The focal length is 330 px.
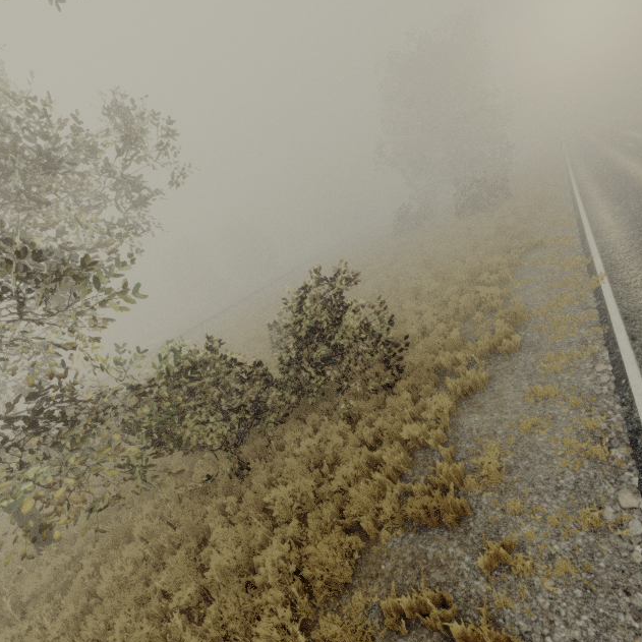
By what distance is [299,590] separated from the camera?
16.3 feet

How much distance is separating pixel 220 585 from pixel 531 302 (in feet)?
34.2

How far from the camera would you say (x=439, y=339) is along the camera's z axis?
9.88m

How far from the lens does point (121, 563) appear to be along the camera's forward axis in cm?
675

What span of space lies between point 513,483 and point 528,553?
105 cm

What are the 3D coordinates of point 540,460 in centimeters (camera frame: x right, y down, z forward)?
(343, 218, 509)

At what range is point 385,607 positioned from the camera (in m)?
4.02

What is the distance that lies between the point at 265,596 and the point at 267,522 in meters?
1.65

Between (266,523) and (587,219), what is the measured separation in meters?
16.7

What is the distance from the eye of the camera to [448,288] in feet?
43.0

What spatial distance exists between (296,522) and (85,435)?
4569 millimetres

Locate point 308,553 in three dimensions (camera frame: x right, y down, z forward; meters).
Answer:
(-0.19, 3.67, 5.13)

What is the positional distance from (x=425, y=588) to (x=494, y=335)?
6117mm

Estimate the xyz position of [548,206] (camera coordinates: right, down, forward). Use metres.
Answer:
(13.54, -6.82, 19.40)

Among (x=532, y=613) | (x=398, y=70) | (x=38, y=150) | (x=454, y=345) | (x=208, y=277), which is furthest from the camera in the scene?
(x=208, y=277)

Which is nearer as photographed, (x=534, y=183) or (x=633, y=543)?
(x=633, y=543)

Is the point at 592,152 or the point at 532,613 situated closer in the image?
the point at 532,613

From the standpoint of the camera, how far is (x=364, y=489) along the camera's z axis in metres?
5.73

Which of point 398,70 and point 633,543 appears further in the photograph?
point 398,70

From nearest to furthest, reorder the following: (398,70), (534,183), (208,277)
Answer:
(534,183)
(398,70)
(208,277)
